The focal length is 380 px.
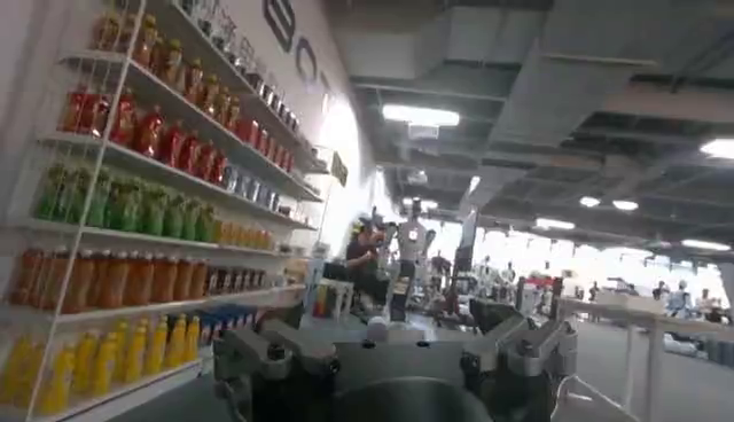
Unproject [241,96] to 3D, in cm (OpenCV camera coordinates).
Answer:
(-79.6, -74.3, 231.8)

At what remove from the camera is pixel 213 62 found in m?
1.925

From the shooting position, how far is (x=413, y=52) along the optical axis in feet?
15.542

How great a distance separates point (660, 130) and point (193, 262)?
7007 mm

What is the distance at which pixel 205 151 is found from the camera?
2.026 m

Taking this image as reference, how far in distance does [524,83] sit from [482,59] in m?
0.739

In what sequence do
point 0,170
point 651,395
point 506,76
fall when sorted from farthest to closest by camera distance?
point 506,76 → point 651,395 → point 0,170

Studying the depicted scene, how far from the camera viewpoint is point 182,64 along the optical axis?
170.6 cm

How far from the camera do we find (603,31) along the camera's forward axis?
3.618 meters

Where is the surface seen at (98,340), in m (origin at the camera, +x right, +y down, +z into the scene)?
(-1.093, 0.485, 1.502)

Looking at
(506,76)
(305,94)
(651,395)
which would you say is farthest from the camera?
(506,76)

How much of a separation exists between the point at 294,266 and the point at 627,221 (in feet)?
24.964

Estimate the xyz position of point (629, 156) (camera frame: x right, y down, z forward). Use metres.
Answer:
(4.743, -1.137, 6.923)

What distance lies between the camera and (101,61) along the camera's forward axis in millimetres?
1336

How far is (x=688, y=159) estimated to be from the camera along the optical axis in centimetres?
631.3

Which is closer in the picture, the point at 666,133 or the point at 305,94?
the point at 305,94

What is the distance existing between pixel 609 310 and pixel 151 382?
7.924 ft

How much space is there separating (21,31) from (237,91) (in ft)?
3.513

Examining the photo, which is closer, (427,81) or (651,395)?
(651,395)

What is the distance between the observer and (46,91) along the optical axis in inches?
52.79

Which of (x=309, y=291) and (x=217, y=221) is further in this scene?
(x=309, y=291)

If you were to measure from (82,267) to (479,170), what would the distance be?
7.570 meters

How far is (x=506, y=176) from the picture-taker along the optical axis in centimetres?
809.1
